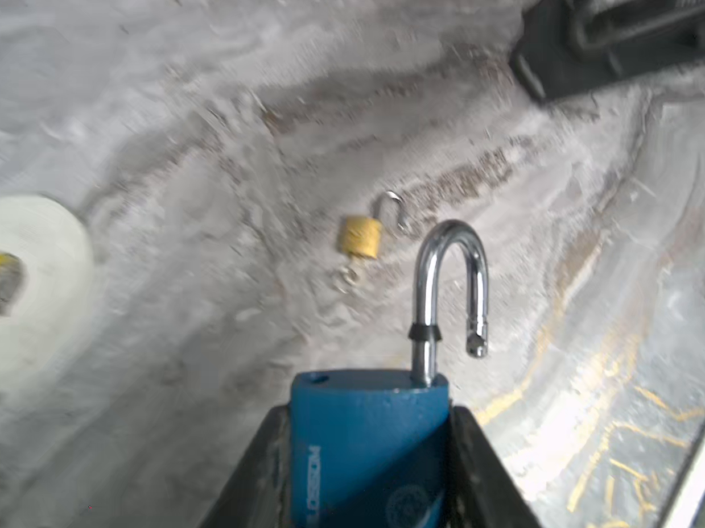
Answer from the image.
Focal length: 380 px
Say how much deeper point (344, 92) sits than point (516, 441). 72 millimetres
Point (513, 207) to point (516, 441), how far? 139 millimetres
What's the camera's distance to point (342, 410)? 89 millimetres
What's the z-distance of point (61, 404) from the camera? 242 millimetres
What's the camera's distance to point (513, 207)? 264 millimetres
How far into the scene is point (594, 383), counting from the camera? 231 millimetres
